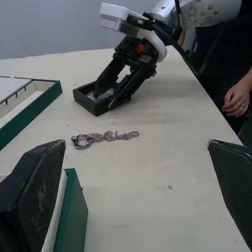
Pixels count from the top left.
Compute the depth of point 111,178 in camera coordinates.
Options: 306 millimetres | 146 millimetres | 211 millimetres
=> 211 millimetres
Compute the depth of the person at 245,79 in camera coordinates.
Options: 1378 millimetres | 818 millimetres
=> 818 millimetres
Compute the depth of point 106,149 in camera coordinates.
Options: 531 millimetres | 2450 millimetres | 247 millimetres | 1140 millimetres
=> 247 millimetres
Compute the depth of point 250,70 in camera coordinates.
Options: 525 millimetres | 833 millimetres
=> 833 millimetres
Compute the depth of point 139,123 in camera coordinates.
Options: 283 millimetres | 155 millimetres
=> 283 millimetres
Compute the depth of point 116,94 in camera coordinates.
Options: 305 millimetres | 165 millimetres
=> 305 millimetres
